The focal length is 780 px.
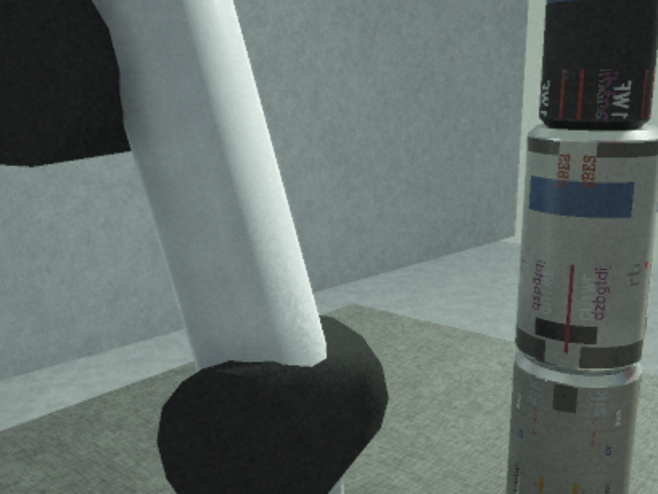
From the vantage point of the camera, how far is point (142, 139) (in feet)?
1.135

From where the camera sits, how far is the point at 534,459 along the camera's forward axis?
0.412 meters

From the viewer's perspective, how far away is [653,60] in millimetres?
371

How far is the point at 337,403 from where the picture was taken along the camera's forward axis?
354mm

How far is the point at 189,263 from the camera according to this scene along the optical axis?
1.140 ft

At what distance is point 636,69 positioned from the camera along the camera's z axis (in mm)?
364

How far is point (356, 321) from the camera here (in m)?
1.087

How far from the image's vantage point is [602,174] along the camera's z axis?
14.47 inches

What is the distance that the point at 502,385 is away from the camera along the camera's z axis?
0.864 meters
